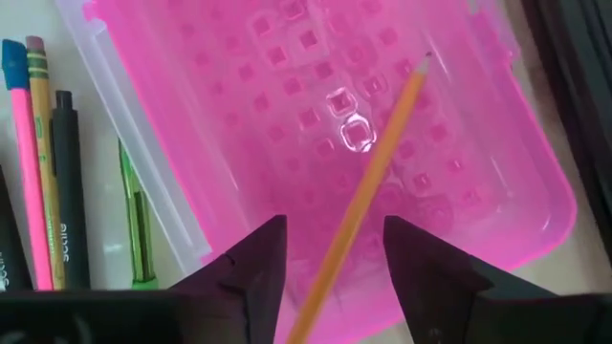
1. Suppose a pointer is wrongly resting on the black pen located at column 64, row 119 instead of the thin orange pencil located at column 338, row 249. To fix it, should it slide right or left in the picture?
Right.
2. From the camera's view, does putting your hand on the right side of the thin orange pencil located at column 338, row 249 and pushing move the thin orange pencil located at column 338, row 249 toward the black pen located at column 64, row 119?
Yes.
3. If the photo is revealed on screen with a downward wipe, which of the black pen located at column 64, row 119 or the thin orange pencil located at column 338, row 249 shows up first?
The black pen.
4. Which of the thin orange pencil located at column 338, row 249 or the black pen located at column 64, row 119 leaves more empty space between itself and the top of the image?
The thin orange pencil.
